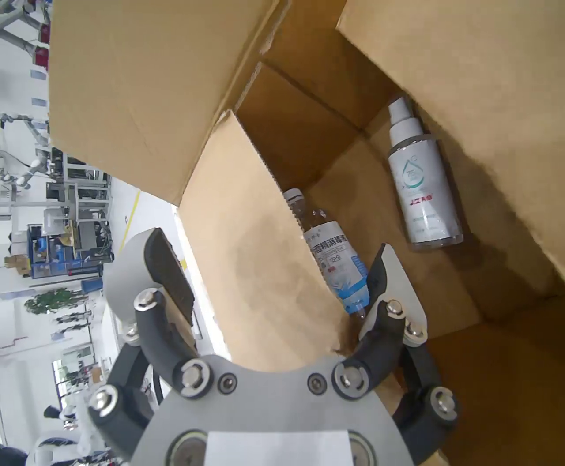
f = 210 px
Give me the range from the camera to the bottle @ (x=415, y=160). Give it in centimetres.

17.3 cm

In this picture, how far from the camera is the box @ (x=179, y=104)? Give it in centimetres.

15.6 cm

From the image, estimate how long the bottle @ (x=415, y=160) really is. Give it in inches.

5.4 in

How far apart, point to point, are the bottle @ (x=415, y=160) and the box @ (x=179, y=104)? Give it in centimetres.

19.6 cm

